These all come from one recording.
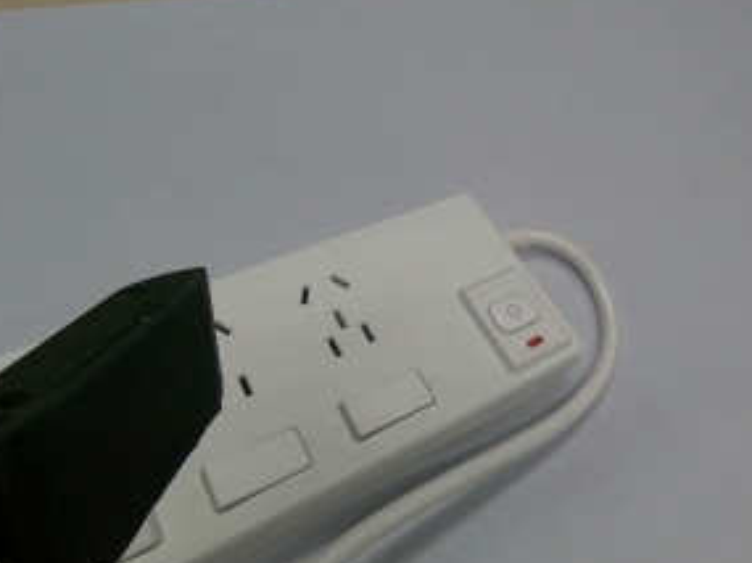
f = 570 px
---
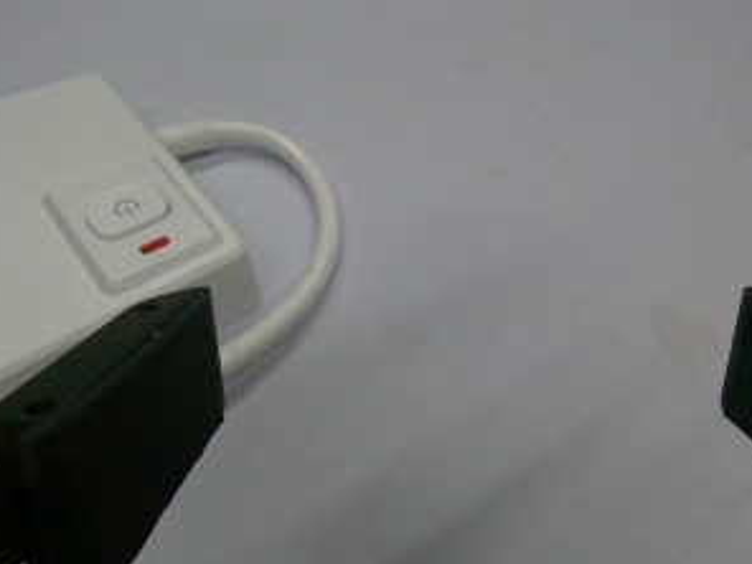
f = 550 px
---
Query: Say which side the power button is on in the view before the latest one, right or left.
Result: Right
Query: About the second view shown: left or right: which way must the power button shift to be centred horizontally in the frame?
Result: Right
